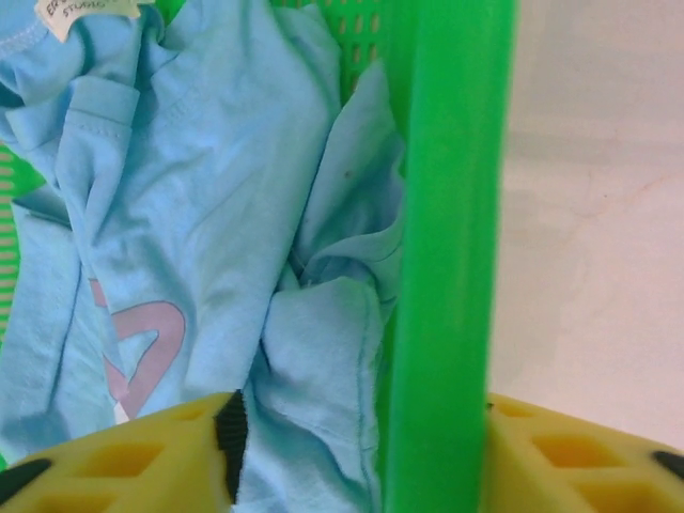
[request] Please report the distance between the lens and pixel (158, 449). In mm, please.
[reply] 72 mm
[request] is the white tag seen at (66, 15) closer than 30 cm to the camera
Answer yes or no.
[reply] yes
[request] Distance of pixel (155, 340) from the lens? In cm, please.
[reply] 15.8 cm
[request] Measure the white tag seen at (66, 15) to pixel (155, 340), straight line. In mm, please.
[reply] 131 mm
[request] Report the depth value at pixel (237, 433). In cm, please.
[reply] 8.8 cm
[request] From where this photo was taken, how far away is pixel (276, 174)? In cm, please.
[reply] 14.6 cm
